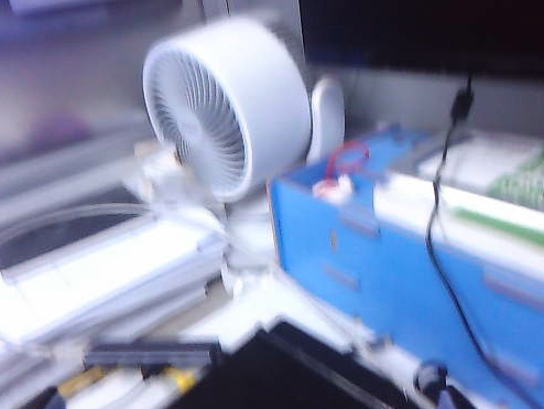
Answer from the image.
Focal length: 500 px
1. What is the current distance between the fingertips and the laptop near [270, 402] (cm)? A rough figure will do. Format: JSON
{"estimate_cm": 28}
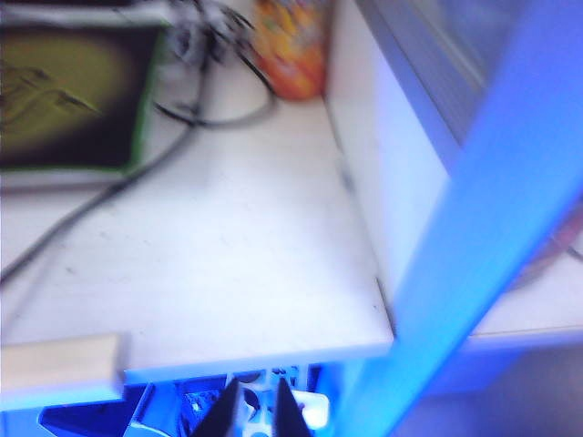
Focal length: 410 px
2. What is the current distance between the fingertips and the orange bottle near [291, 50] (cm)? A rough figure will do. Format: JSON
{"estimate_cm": 41}
